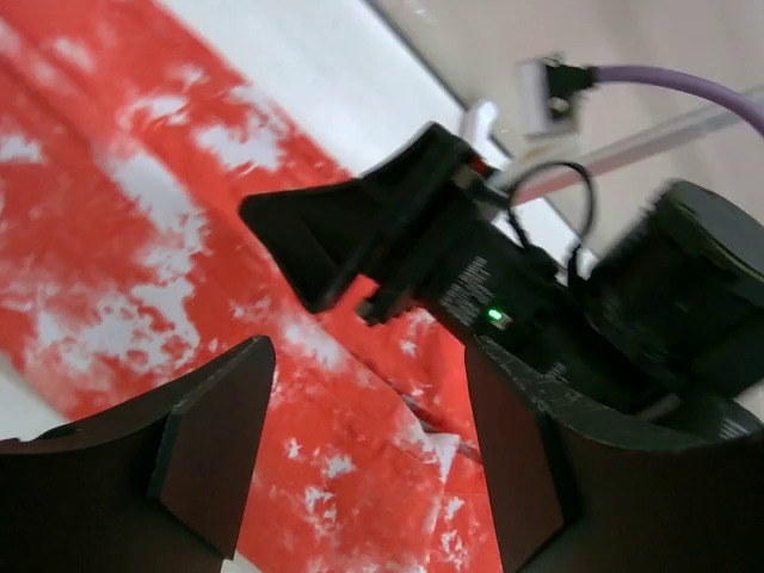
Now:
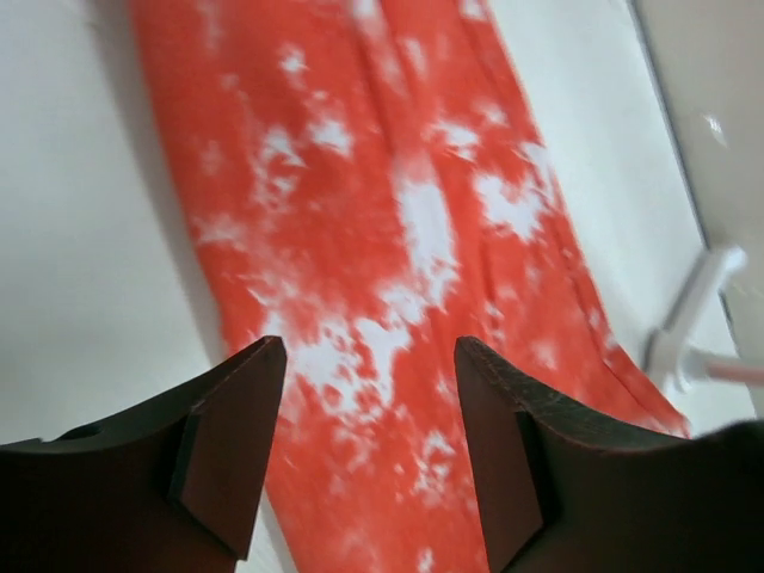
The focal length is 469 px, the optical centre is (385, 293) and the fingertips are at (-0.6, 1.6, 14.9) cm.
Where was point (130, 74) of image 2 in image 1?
out of view
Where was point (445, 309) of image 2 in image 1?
[209, 250]
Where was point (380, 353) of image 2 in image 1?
[168, 307]
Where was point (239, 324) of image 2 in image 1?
[10, 334]
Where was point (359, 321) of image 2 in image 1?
[134, 290]
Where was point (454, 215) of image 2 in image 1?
[180, 173]
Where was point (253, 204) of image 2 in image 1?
out of view
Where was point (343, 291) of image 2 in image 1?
[104, 272]
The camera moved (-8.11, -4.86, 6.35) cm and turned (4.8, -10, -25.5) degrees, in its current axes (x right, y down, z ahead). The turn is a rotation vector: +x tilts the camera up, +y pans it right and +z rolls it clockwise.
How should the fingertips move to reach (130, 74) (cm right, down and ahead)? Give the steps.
In image 1: out of view, so can't triangulate
Depth ≈ 19.8 cm
Right of the camera ≈ -10.9 cm
Down from the camera ≈ -9.4 cm
Offset = (right, down, depth) - fingertips = (-10.9, -9.4, 19.8) - (-0.6, 1.6, 14.9) = (-10.3, -11.0, 4.9) cm
Between the fingers? no
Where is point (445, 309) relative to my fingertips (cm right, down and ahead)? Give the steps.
In image 1: (209, 250)
Lens distortion: small
With the camera's turn undone = (209, 250) rotated by (-4.8, 10, 25.5) degrees = (321, 239)
Disparity in x = 321 - 445 = -124 px
Pixels from centre = 321 - 385 = -64 px
Depth = (focal length * move right - pixels from centre * move ahead) / disparity = (469 * (-8.11) - (-64) * 6.35) / (-124) = (-3803.59 - (-406.4)) / (-124) = -3397.19 / (-124) = 27.4 cm
Right of the camera = (x - centre x) * depth / focal length = (445 - 385) * 27.4 / 469 = 3.5 cm
Down from the camera = (y - centre y) * depth / focal length = (309 - 293) * 27.4 / 469 = 0.9 cm
Offset = (right, down, depth) - fingertips = (3.5, 0.9, 27.4) - (-0.6, 1.6, 14.9) = (4.1, -0.7, 12.5) cm
Between the fingers? no
